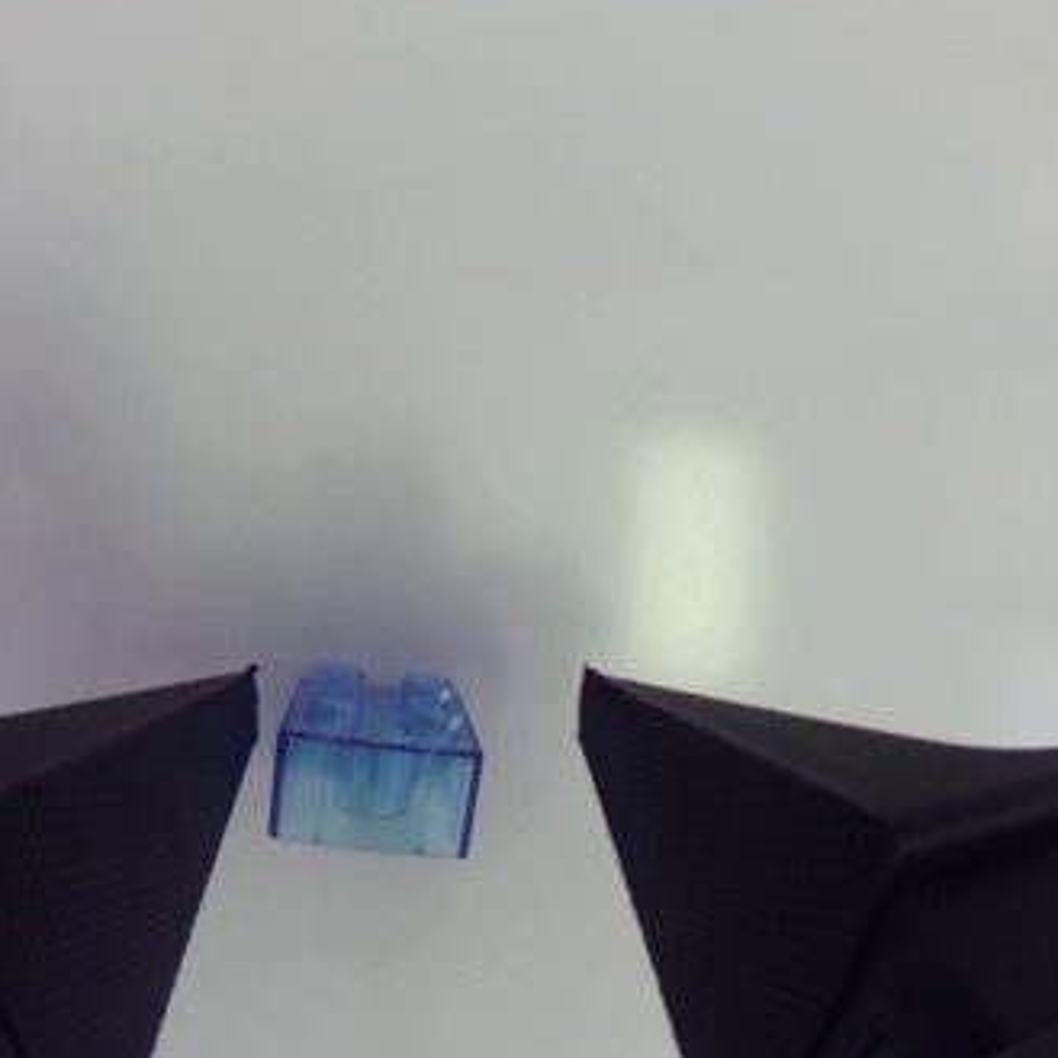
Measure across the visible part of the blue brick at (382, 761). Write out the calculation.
Physical size ≈ 2.9 cm
Edge pixels: (278, 750), (476, 772)
Size in the image = √((476 − 278)² + (772 − 750)²) = 199 px
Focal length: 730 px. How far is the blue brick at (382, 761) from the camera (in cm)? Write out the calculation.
Distance = focal length × physical size ÷ size in the image = 730 × 2.9 ÷ 199 = 10.6 cm
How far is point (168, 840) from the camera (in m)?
0.082
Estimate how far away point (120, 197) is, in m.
0.129
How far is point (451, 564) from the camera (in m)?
0.135
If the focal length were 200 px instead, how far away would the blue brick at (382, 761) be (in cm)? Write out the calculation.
Distance = focal length × physical size ÷ size in the image = 200 × 2.9 ÷ 199 = 2.9 cm
